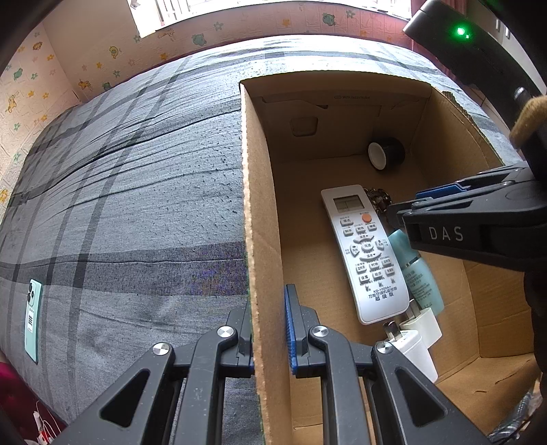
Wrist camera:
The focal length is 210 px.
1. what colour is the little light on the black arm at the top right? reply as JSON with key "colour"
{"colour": "green"}
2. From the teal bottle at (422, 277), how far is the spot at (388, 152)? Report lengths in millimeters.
140 mm.
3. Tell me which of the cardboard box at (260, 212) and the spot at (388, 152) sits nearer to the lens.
The cardboard box.
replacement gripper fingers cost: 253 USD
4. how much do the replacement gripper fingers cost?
The replacement gripper fingers cost 253 USD.
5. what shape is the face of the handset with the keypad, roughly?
It's a long rectangle with rounded corners.
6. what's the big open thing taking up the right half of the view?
It's an open cardboard box.
